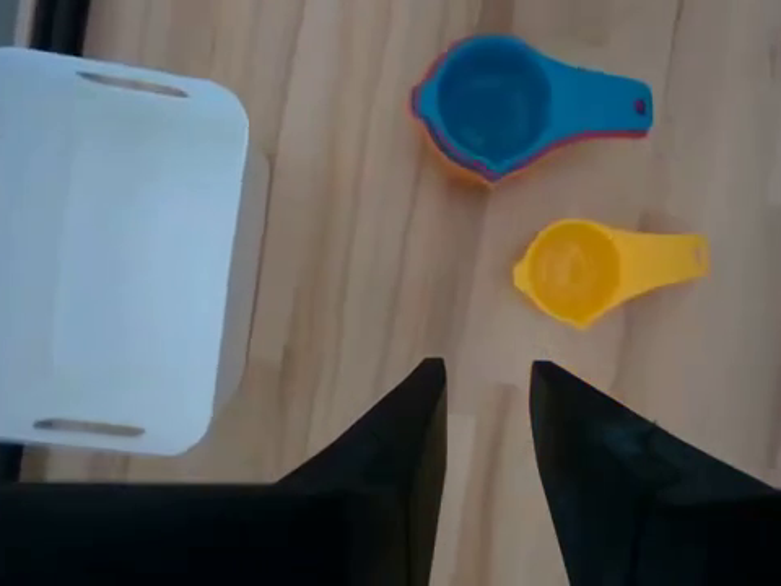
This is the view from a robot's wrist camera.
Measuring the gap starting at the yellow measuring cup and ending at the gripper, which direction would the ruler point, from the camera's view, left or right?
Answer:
left
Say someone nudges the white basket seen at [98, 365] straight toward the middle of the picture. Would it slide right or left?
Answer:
right
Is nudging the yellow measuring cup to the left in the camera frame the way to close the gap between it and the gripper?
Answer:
yes
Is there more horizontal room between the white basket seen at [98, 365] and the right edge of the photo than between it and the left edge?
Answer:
yes
